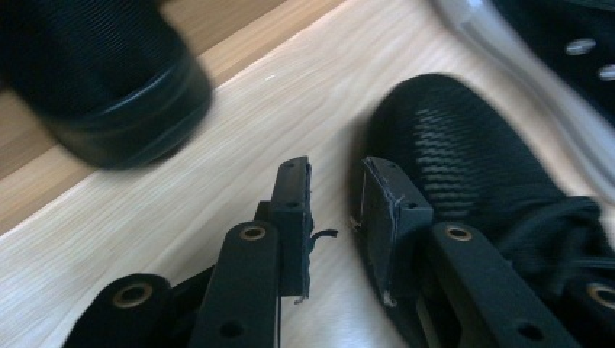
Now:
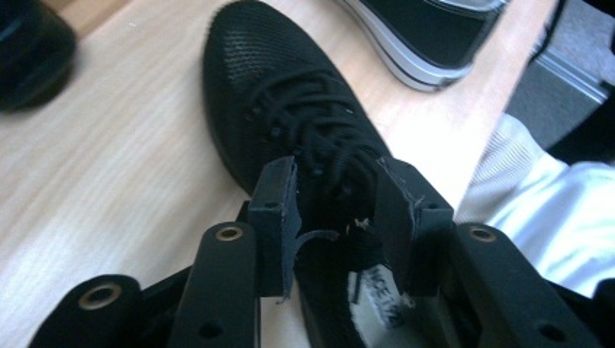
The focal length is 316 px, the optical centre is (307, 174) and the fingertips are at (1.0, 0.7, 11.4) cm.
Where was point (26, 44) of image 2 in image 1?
[166, 100]
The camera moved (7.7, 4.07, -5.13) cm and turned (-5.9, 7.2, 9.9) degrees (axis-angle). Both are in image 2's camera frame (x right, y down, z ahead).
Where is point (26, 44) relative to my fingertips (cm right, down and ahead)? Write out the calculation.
In image 1: (166, 100)
Lens distortion: small
Corrected for the turn = (166, 100) rotated by (5.9, -7.2, -9.9) degrees = (96, 90)
Disparity in x = 96 - 26 = 70 px
Pixels from centre = 96 - 307 = -211 px
Depth = (focal length × move right - pixels from centre × move ahead) / disparity = (316 × 7.7 - (-211) × (-5.13)) / 70 = (2433.2 - 1082.43) / 70 = 1350.77 / 70 = 19.3 cm
Right of the camera ≈ -17.3 cm
Down from the camera ≈ -8.0 cm
From the fingertips = (right, down, depth) - fingertips = (-17.3, -8.0, 19.3) - (1.0, 0.7, 11.4) = (-18.3, -8.7, 7.9) cm
If I closed now, would that point be between the fingertips? no
